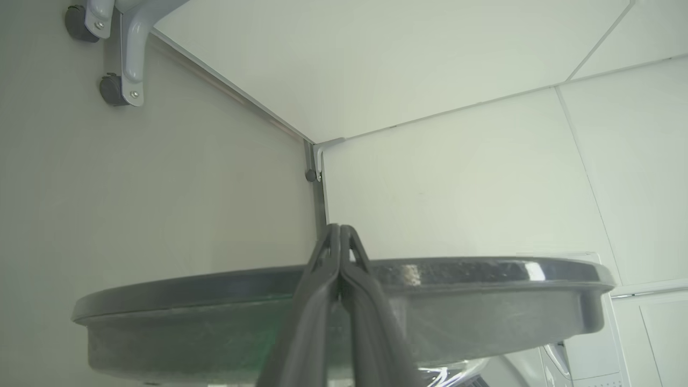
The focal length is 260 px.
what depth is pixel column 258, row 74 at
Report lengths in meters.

0.733 meters

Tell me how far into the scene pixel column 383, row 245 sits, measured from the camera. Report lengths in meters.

0.936 meters

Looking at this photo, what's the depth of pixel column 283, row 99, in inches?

33.0 inches

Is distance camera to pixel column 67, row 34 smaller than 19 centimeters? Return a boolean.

false

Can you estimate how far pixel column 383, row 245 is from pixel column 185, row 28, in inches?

32.9 inches

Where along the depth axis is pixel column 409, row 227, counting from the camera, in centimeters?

91.6 centimeters

